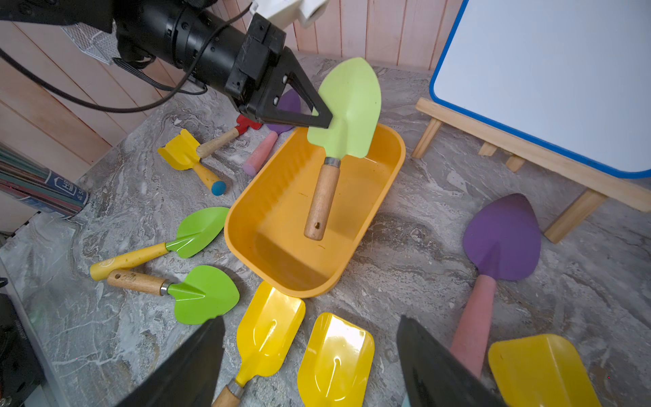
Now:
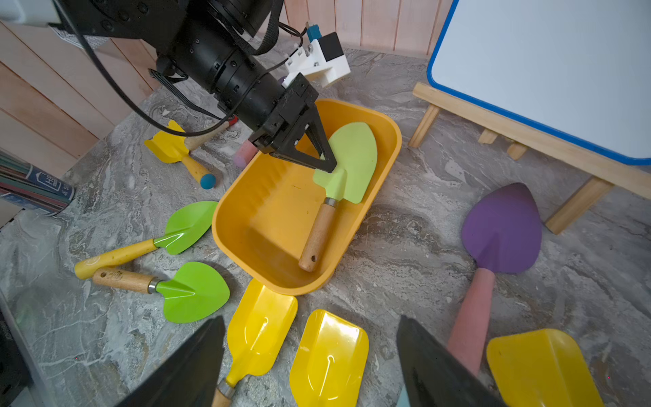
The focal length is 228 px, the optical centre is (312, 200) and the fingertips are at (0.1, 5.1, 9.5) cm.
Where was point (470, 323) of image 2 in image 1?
[471, 327]
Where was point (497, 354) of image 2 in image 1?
[498, 358]
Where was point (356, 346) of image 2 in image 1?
[362, 348]
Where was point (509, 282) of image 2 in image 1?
[509, 289]
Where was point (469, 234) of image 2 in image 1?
[471, 242]
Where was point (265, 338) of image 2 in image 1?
[273, 340]
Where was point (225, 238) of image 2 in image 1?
[236, 241]
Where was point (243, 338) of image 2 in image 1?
[251, 339]
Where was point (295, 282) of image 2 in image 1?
[302, 285]
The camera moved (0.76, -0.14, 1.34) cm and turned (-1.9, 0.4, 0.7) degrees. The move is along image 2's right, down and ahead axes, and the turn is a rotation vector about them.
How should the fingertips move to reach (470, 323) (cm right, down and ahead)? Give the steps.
Match in image 1: (471, 327)
Lens distortion: small
Without the rotation = (471, 327) rotated by (1.9, -0.4, -0.7) degrees = (467, 315)
Parallax in y = 315 - 323 = -8 px, too small to triangulate
Depth by eye ≈ 21.5 cm
Right of the camera ≈ 15.0 cm
Down from the camera ≈ 10.8 cm
From the fingertips = (right, down, depth) - fingertips = (15.0, 10.8, 21.5) - (0.1, 5.1, 9.5) = (14.9, 5.7, 12.0) cm
Is that point where the fingertips would close? no
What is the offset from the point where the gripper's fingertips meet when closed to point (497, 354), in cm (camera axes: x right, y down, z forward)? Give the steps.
Match in image 1: (498, 358)
Lens distortion: small, but non-square pixels can throw off triangulation
Depth by eye ≈ 20.8 cm
Right of the camera ≈ 17.0 cm
Down from the camera ≈ 13.1 cm
From the fingertips = (right, down, depth) - fingertips = (17.0, 13.1, 20.8) - (0.1, 5.1, 9.5) = (16.9, 8.0, 11.3) cm
Is that point where the fingertips would close? no
